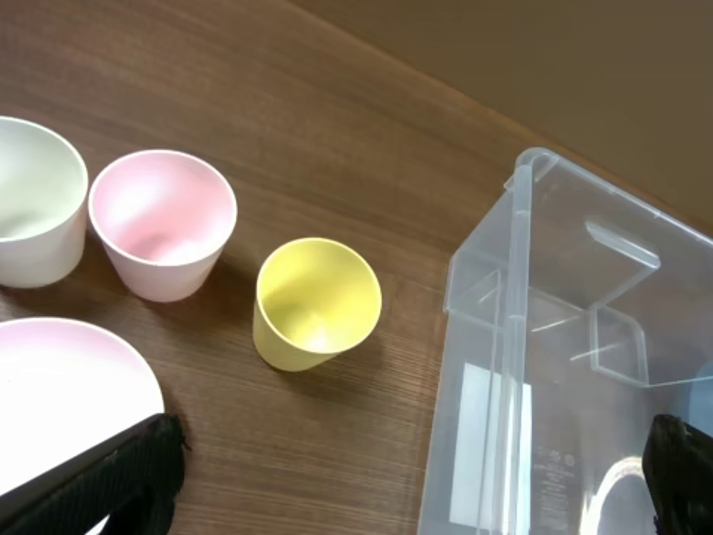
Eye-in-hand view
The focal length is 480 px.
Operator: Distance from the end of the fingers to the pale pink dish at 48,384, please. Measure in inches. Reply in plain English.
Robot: Straight-line range from the fingertips to the pale pink dish at 48,384: 11.0 in.
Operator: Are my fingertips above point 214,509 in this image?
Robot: Yes.
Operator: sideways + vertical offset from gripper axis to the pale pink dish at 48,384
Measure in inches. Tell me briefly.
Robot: Move 8.4 in to the left and 4.3 in down.
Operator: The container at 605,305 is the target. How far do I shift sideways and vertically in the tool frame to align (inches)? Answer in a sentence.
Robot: Move the gripper 7.6 in to the right and 7.1 in down.
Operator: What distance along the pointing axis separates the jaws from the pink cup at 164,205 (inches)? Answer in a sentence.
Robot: Measured along the approach axis, the fingertips are short of the pink cup at 164,205 by 9.3 in.
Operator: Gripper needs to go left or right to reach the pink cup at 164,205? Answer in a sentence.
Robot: With respect to the fingers, the pink cup at 164,205 is located on the left.
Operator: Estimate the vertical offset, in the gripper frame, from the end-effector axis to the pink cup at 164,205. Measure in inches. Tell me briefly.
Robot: Go 1.2 in down.
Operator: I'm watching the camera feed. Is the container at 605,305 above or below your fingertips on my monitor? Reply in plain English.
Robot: The container at 605,305 appears above the fingertips in the image.
